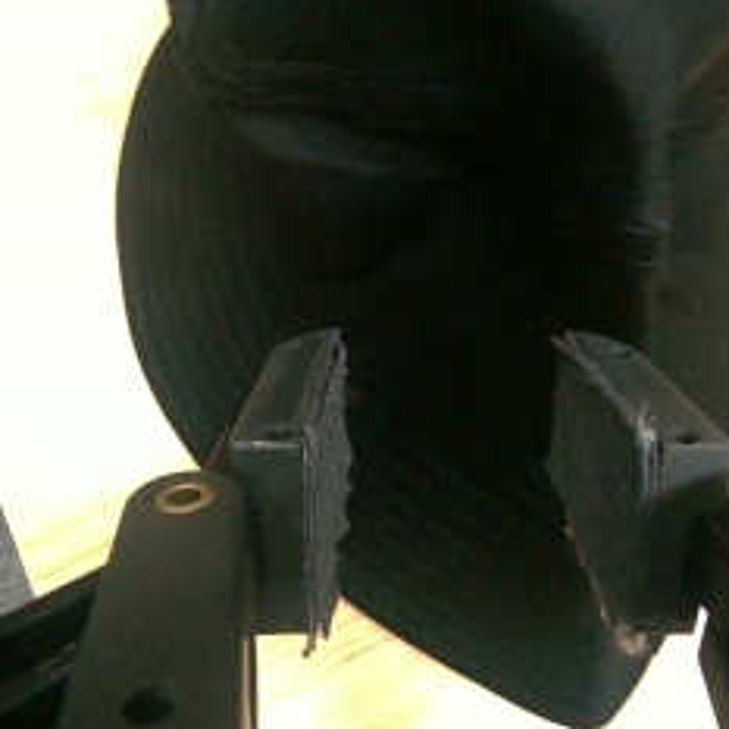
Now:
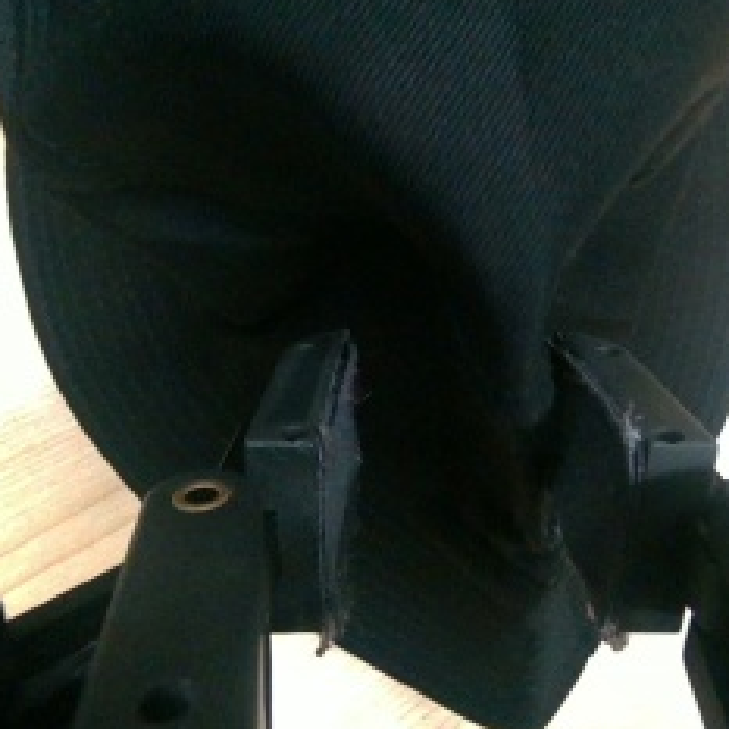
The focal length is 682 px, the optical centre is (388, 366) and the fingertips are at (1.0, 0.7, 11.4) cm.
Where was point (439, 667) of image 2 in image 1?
[503, 663]
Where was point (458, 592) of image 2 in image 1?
[515, 593]
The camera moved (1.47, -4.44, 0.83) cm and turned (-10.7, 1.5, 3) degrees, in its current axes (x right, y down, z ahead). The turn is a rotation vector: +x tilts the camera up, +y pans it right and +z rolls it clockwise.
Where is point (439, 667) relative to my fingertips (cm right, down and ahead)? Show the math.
Match in image 1: (503, 663)
Lens distortion: small
With the camera's turn undone = (503, 663) rotated by (10.7, -1.5, -3) degrees = (490, 515)
Disparity in y = 515 - 667 = -152 px
Pixels from centre = 515 - 366 = 149 px
Depth = (focal length · move down - pixels from centre · move ahead) / disparity = (682 · (-4.44) - 149 · 0.83) / (-152) = (-3028.08 - 123.67) / (-152) = -3151.75 / (-152) = 20.7 cm
Right of the camera = (x - centre x) · depth / focal length = (439 - 388) · 20.7 / 682 = 1.5 cm
Down from the camera = (y - centre y) · depth / focal length = (667 - 366) · 20.7 / 682 = 9.1 cm
Offset = (right, down, depth) - fingertips = (1.5, 9.1, 20.7) - (1.0, 0.7, 11.4) = (0.5, 8.4, 9.3) cm
Between the fingers? no
